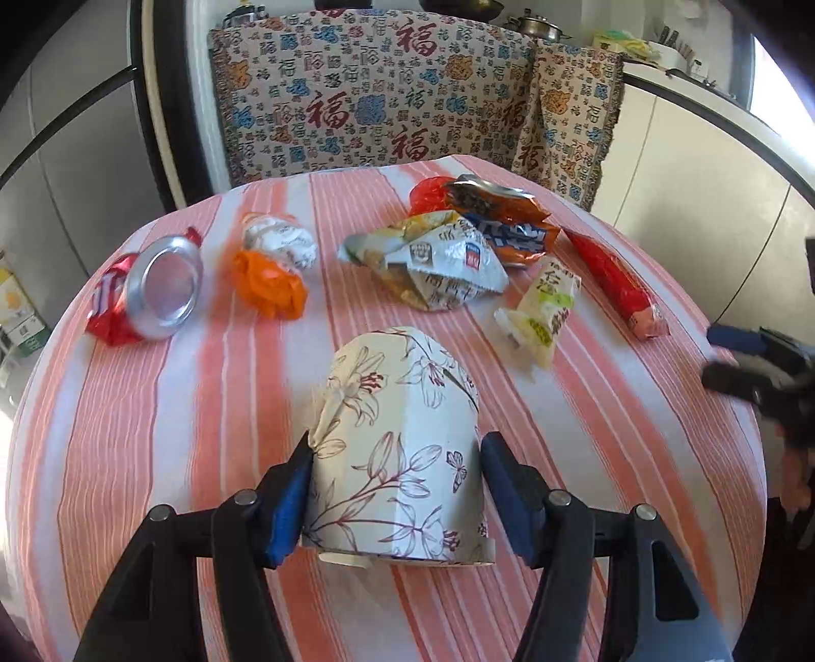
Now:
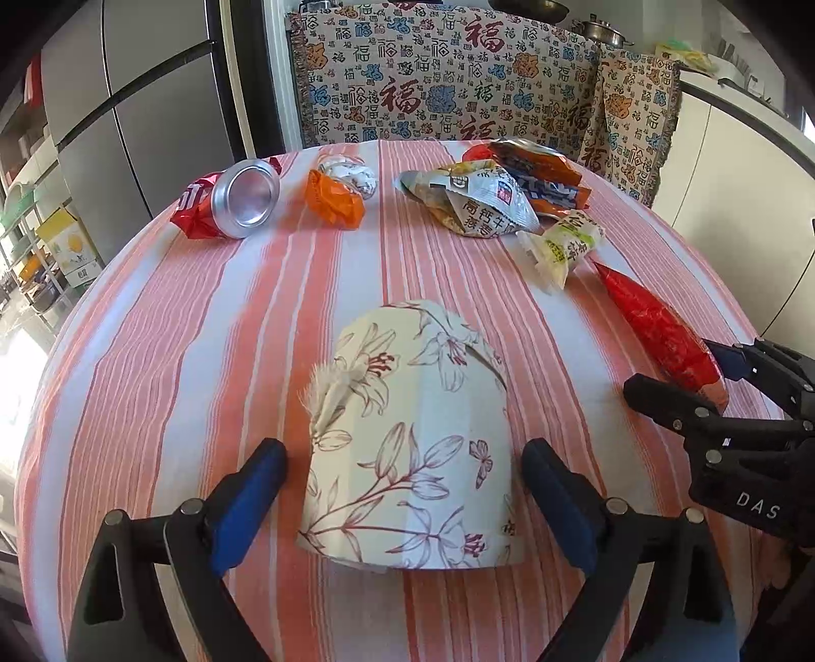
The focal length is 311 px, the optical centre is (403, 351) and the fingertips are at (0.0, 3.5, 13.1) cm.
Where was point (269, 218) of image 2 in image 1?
[196, 307]
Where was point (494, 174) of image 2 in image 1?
[459, 233]
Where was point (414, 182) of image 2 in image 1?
[363, 247]
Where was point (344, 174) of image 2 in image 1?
[277, 245]
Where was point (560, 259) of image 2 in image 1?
[545, 341]
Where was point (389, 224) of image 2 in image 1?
[338, 306]
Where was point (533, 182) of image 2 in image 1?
[496, 227]
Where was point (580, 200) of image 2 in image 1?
[548, 241]
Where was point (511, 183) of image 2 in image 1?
[478, 241]
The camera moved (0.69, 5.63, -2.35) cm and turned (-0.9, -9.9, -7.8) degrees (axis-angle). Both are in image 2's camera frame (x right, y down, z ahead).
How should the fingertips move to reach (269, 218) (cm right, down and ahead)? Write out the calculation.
Same point in image 1: (196, 307)
Lens distortion: too large to triangulate
Depth ≈ 22.2 cm
Right of the camera ≈ -10.9 cm
Down from the camera ≈ -10.9 cm
Offset = (right, down, depth) − fingertips = (-10.9, -10.9, 22.2) − (0.0, 3.5, 13.1) = (-10.9, -14.4, 9.1) cm
Between the fingers? no
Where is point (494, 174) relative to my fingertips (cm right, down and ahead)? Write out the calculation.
Same point in image 1: (459, 233)
Lens distortion: too large to triangulate
Depth ≈ 17.7 cm
Right of the camera ≈ 6.1 cm
Down from the camera ≈ -11.8 cm
Offset = (right, down, depth) − fingertips = (6.1, -11.8, 17.7) − (0.0, 3.5, 13.1) = (6.1, -15.3, 4.6) cm
Between the fingers? no
